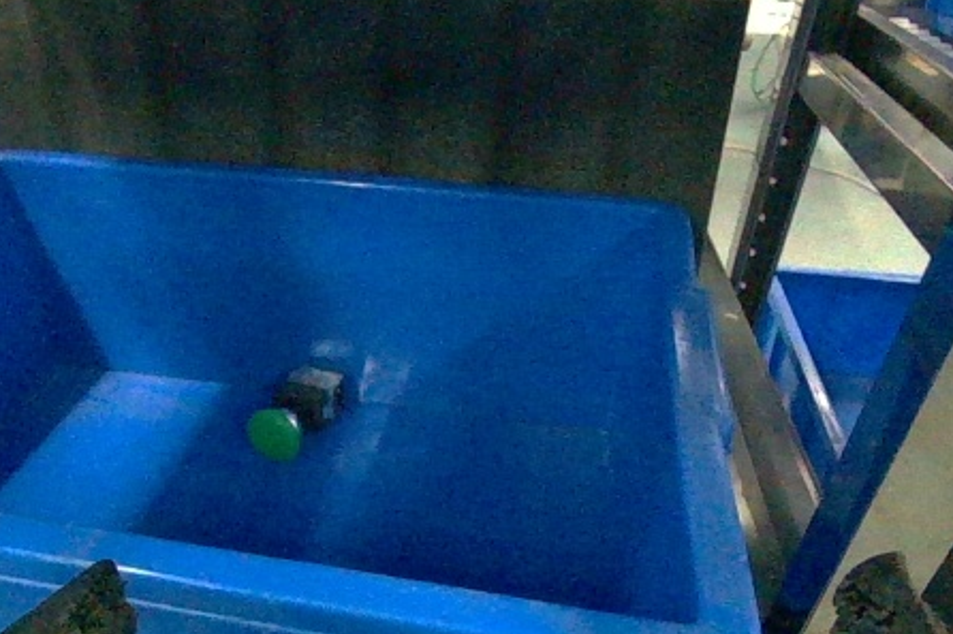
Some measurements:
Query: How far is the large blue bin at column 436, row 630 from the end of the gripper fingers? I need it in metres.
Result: I estimate 0.146 m.
